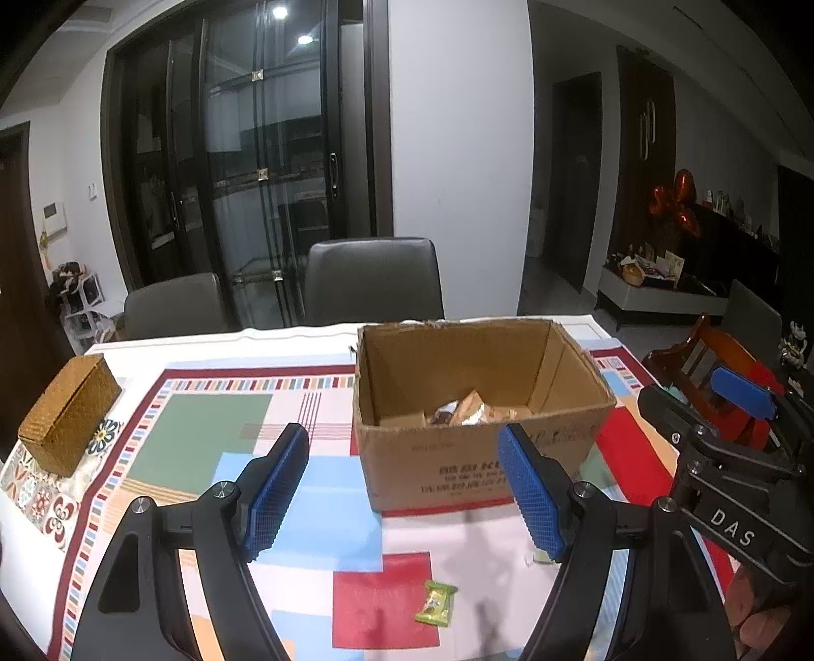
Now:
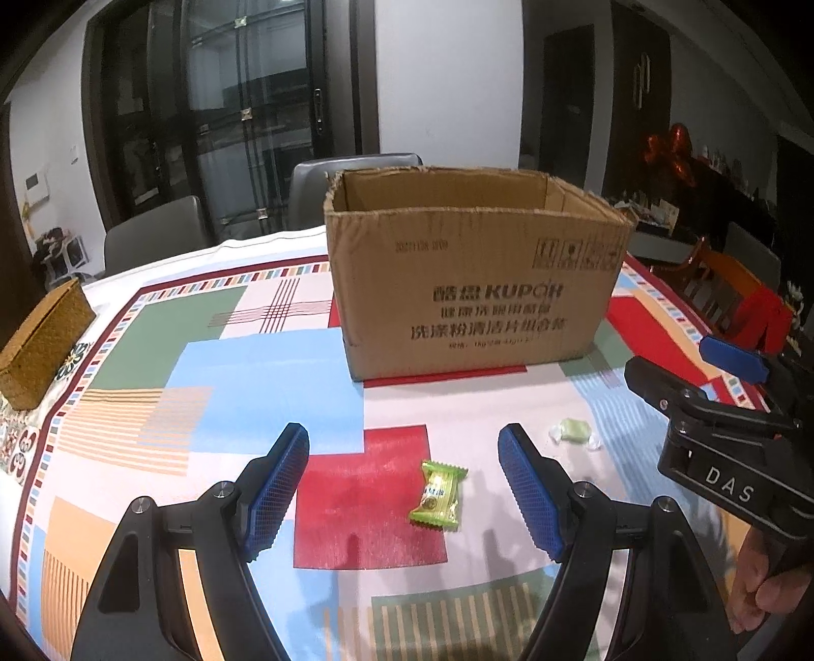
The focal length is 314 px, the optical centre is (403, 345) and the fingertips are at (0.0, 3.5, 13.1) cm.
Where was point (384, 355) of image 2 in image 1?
[399, 500]
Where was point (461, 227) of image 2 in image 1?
[464, 434]
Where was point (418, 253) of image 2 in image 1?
[429, 451]
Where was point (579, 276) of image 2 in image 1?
[562, 446]
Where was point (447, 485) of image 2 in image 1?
[442, 598]
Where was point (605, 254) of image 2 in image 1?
[586, 429]
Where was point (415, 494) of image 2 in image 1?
[418, 603]
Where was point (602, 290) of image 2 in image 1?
[583, 447]
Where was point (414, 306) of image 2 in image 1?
[424, 477]
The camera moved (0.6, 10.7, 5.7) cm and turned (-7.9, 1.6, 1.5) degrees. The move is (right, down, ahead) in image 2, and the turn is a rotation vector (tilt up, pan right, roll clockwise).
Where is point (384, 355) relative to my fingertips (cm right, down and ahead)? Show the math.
In image 1: (399, 500)
Lens distortion: too large to triangulate
Estimated depth ~ 24.9 cm
Right of the camera = (x - centre x) * depth / focal length = (384 - 403) * 24.9 / 314 = -1.5 cm
Down from the camera = (y - centre y) * depth / focal length = (355 - 345) * 24.9 / 314 = 0.8 cm
Offset = (right, down, depth) - fingertips = (-1.5, 0.8, 24.9) - (0.0, 3.5, 13.1) = (-1.5, -2.7, 11.8) cm
Would the fingertips close on that exact spot? no
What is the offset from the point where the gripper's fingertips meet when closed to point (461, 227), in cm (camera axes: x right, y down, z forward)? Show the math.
In image 1: (464, 434)
Lens distortion: too large to triangulate
Estimated depth ~ 17.9 cm
Right of the camera ~ 3.6 cm
Down from the camera ~ -7.2 cm
Offset = (right, down, depth) - fingertips = (3.6, -7.2, 17.9) - (0.0, 3.5, 13.1) = (3.6, -10.7, 4.8) cm
Would the fingertips close on that exact spot? no
